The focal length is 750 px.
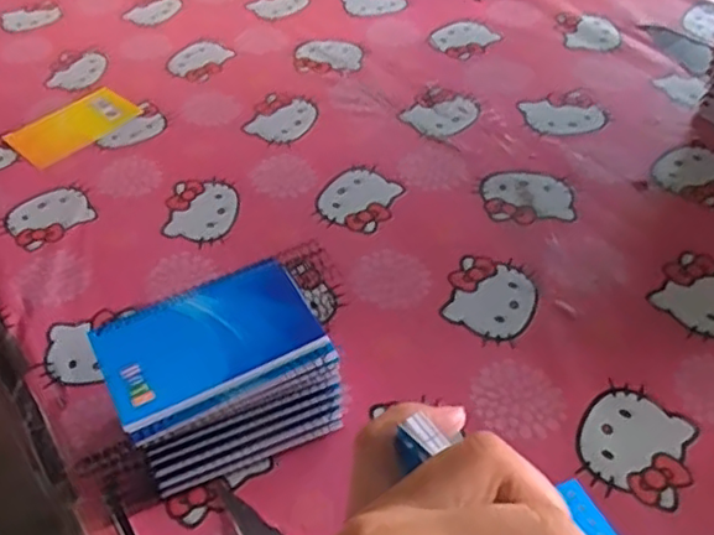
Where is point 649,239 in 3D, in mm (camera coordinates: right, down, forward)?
(248, -24, 655)

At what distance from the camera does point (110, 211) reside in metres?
0.71

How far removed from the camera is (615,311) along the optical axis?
1.991 ft

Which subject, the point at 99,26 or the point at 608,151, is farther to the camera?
the point at 99,26

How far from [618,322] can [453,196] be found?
0.19 m

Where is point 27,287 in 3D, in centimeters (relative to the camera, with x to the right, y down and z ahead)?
(-28.4, 1.8, 63.5)

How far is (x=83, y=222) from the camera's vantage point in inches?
27.33

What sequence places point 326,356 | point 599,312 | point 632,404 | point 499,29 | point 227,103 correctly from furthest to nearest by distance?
1. point 499,29
2. point 227,103
3. point 599,312
4. point 632,404
5. point 326,356

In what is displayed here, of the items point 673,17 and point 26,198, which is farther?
point 673,17

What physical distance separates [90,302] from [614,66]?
0.61m

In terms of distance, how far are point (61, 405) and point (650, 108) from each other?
63.0 centimetres

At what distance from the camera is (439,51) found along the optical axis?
0.88 metres

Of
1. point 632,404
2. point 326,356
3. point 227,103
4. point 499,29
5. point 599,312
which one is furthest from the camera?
point 499,29

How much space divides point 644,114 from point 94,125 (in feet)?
1.88

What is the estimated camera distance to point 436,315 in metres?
0.60

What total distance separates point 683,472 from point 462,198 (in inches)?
11.95

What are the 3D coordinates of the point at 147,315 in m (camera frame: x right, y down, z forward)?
(-0.135, 0.031, 0.479)

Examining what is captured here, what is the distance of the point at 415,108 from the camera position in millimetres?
803

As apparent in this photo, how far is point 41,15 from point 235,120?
388 mm

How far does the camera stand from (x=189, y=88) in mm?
854

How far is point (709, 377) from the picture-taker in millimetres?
559

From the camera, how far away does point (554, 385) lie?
1.831 ft

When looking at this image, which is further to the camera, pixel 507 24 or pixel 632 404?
pixel 507 24
